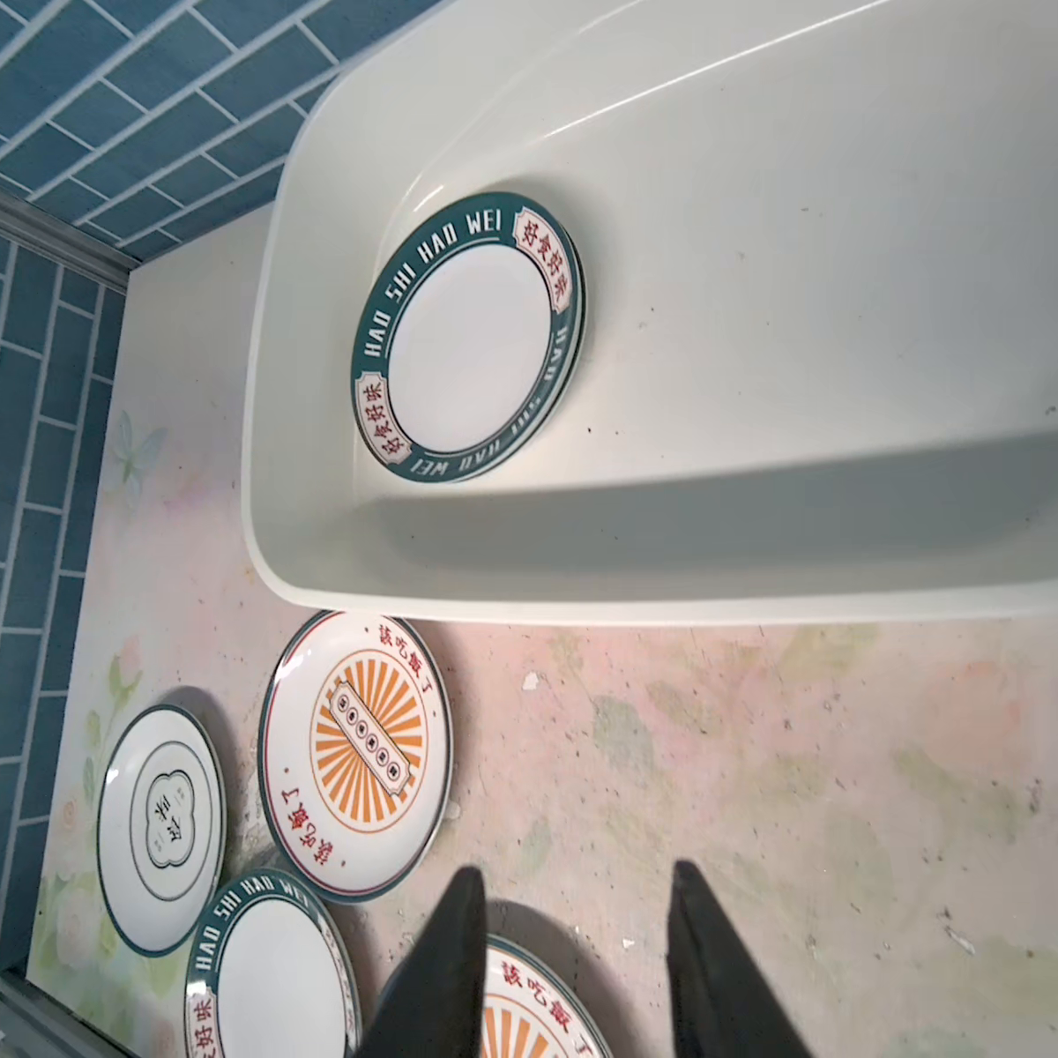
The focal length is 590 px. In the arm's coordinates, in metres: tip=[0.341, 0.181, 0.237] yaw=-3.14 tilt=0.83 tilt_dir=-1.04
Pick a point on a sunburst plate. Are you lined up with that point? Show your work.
Sunburst plate: at (548, 1009)
Going straight down, the gripper lands at: (785, 755)
Offset right in the picture ≈ -0.129 m
Offset up in the picture ≈ -0.128 m
Picture right, in the arm's axes = (cos(yaw), sin(yaw)) = (cos(-3.14), sin(-3.14)) = (-1.000, -0.002)
Picture up, in the arm's axes = (-sin(yaw), cos(yaw)) = (0.002, -1.000)
Move = offset right × picture right + offset up × picture up = -0.129 × (-1.000, -0.002) + (-0.128) × (0.002, -1.000) = (0.129, 0.128) m
Target = tip + move = (0.341, 0.181) + (0.129, 0.128) = (0.470, 0.309) m
Distance to move = √(0.129² + 0.128²) = 0.182 m
Lined up (within 0.02 m)? 0.182 ≥ 0.02, so no
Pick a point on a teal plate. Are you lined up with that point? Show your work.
Teal plate: at (273, 981)
Going straight down, the gripper lands at: (785, 755)
Offset right in the picture ≈ -0.347 m
Offset up in the picture ≈ -0.158 m
Picture right, in the arm's axes = (cos(yaw), sin(yaw)) = (cos(-3.14), sin(-3.14)) = (-1.000, -0.002)
Picture up, in the arm's axes = (-sin(yaw), cos(yaw)) = (0.002, -1.000)
Move = offset right × picture right + offset up × picture up = -0.347 × (-1.000, -0.002) + (-0.158) × (0.002, -1.000) = (0.347, 0.159) m
Target = tip + move = (0.341, 0.181) + (0.347, 0.159) = (0.688, 0.340) m
Distance to move = √(0.347² + 0.159²) = 0.382 m
Lined up (within 0.02 m)? 0.382 ≥ 0.02, so no
